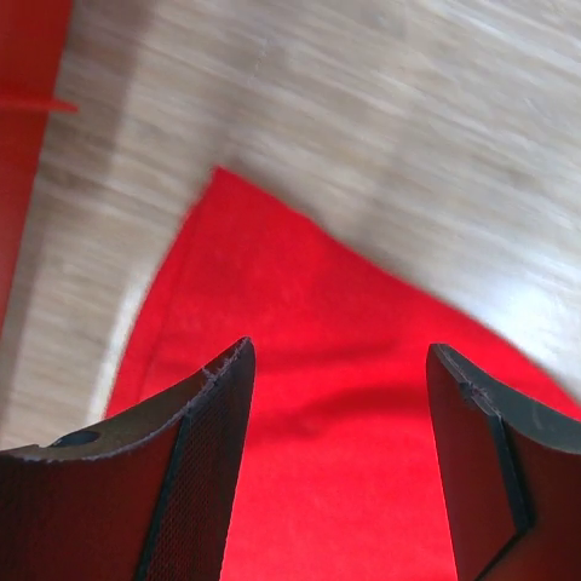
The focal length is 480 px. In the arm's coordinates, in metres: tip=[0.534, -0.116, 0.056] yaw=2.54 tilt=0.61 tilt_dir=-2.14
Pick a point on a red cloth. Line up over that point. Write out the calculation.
Red cloth: pixel (338, 502)
Spot straight below the gripper: (346, 314)
Error right in the image ~ -0.003 m
Error up in the image ~ -0.089 m
Image right, in the arm's axes = (cos(yaw), sin(yaw)) = (cos(2.54), sin(2.54)) = (-0.824, 0.566)
Image up, in the arm's axes = (-sin(yaw), cos(yaw)) = (-0.566, -0.824)
Move = error right * image right + error up * image up = -0.003 * (-0.824, 0.566) + (-0.089) * (-0.566, -0.824) = (0.053, 0.072) m
Goal = tip + move = (0.534, -0.116) + (0.053, 0.072) = (0.587, -0.044) m
Length of the move = sqrt(0.053**2 + 0.072**2) = 0.089 m
Lined up to begin with (within 0.02 m)? 0.089 >= 0.02, so no
